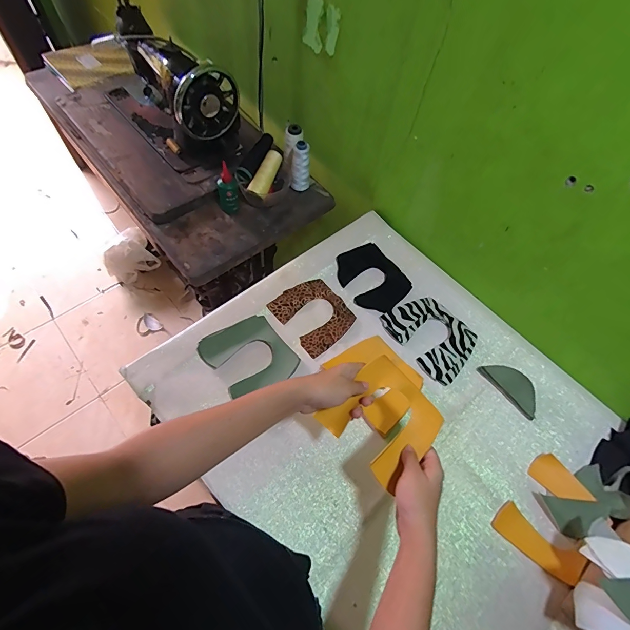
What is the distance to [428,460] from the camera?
1.493 feet

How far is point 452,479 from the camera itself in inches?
22.39

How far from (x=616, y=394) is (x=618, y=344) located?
4.24 inches

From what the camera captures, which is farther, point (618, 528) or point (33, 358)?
point (33, 358)

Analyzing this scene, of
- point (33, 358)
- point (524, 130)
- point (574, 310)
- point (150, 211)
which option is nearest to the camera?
point (524, 130)

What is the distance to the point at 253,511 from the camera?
0.530 m

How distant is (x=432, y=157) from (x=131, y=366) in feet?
2.133

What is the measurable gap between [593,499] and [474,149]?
57.5cm

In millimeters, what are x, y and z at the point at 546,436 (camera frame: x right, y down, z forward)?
(392, 206, 614)

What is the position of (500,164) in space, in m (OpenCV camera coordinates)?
(0.292, -0.236, 0.571)

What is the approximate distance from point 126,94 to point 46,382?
1079 mm

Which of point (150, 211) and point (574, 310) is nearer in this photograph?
point (574, 310)

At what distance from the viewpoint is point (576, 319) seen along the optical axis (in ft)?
2.029

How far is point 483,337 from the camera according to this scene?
70.3cm

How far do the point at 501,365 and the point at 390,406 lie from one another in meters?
0.239

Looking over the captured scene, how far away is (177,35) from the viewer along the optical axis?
1067 mm

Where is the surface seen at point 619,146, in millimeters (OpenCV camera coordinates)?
(373, -207, 445)

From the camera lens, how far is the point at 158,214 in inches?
30.76

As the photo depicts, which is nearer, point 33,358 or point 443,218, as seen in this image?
point 443,218

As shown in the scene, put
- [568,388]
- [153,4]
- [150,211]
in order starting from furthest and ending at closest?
[153,4] > [150,211] > [568,388]

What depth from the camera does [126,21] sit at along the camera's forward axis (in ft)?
2.588

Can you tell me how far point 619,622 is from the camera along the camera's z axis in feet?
1.354

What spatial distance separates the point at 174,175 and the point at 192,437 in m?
0.668
